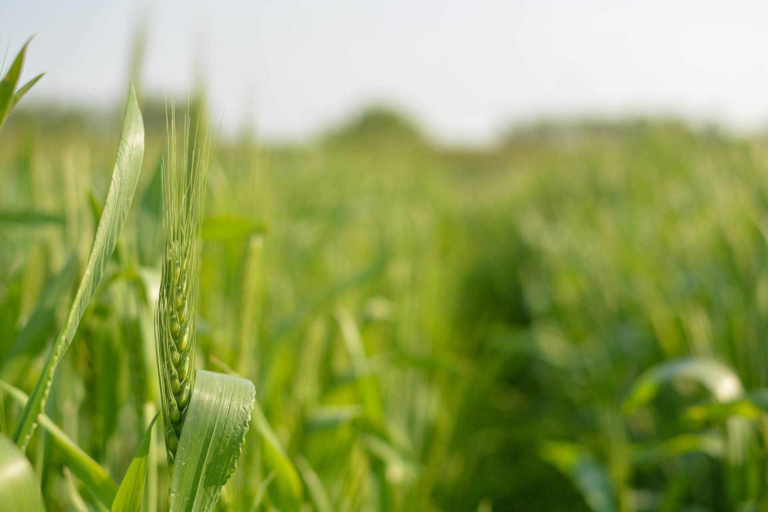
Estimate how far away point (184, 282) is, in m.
0.257
